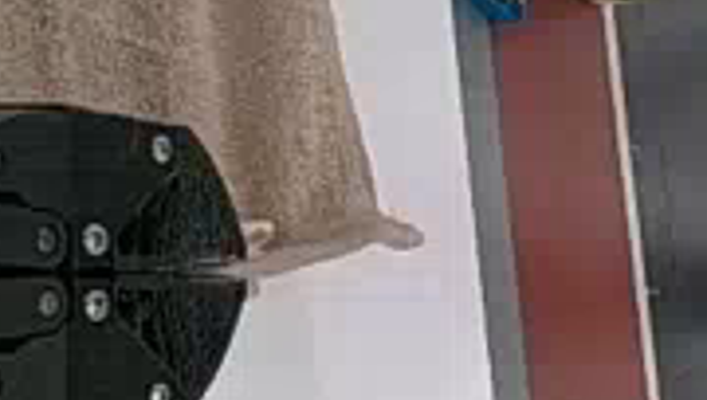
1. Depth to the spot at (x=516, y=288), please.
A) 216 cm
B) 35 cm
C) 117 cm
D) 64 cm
A) 216 cm
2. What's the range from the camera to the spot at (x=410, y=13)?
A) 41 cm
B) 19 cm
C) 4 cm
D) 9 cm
A) 41 cm
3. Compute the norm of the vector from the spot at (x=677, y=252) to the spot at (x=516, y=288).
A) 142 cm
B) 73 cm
A) 142 cm
